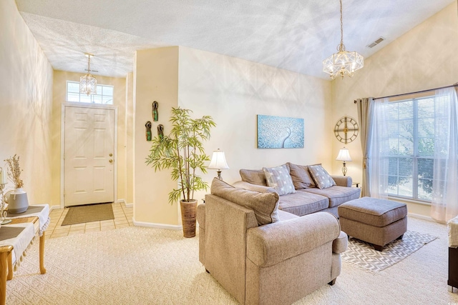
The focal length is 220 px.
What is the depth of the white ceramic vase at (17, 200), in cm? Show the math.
Endpoints: (17, 188), (17, 213)
Physical span: about 21.9 cm
Span in the image = 213 - 188 = 25 px
Distance = focal length * physical span / span in the image = 220 * 21.9 / 25 = 192.7 cm
